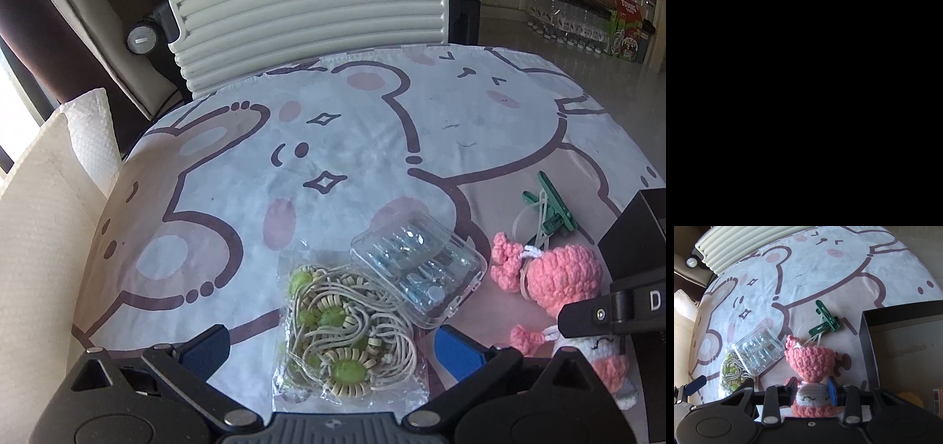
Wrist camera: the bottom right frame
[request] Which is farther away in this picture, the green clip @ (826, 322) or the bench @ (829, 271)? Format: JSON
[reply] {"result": "bench"}
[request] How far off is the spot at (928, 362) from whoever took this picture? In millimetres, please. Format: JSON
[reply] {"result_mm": 141}
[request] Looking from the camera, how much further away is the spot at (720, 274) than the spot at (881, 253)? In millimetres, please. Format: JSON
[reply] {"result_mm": 143}
